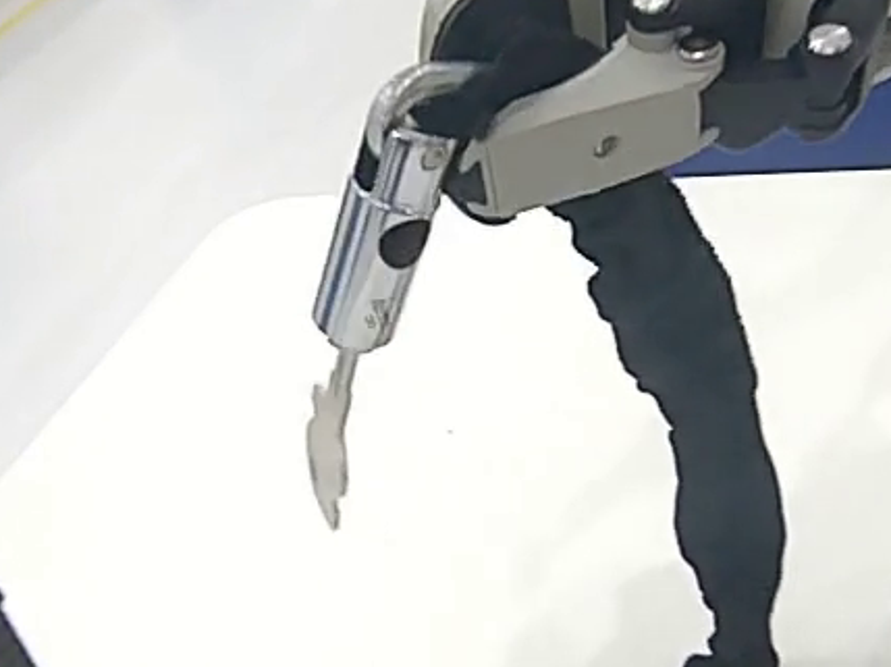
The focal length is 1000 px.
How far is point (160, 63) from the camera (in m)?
2.827
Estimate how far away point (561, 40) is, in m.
0.193
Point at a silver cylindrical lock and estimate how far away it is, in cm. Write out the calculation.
Location: (383, 223)
Edge pixels: (340, 350), (436, 62)
Size in pixels = sqrt((436 - 340)^2 + (350 - 62)^2) = 304 px
Real size: about 6.0 cm
Depth = focal length * real size / size in pixels = 1000 * 6.0 / 304 = 19.7 cm
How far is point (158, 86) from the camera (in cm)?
268.4
